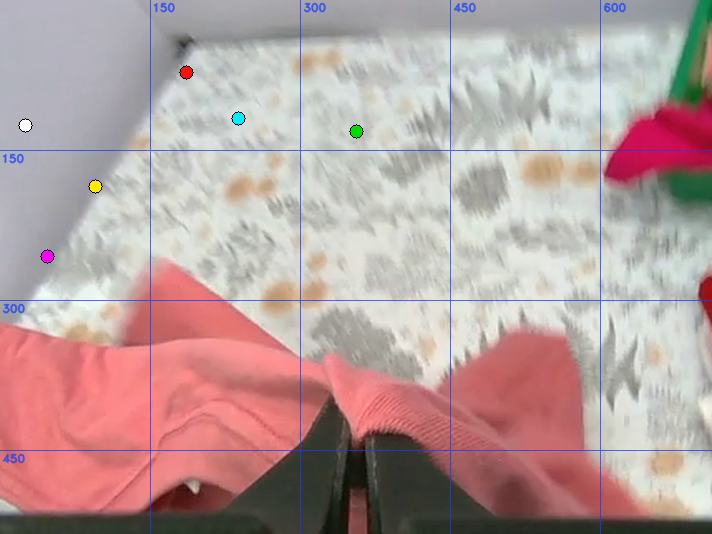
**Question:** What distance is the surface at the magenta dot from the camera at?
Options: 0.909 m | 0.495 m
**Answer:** 0.909 m

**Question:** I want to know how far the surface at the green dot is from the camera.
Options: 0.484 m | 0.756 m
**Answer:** 0.756 m

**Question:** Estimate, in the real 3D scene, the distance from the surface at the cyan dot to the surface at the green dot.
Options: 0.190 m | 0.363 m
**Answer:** 0.190 m

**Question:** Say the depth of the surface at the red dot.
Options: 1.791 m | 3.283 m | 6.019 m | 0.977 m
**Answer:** 0.977 m

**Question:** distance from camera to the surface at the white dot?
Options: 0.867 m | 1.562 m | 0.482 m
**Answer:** 0.867 m

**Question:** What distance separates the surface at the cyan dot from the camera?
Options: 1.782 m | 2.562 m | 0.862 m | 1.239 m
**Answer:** 0.862 m

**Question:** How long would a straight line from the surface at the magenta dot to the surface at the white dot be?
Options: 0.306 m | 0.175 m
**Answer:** 0.175 m

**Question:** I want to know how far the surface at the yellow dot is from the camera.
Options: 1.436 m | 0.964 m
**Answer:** 0.964 m

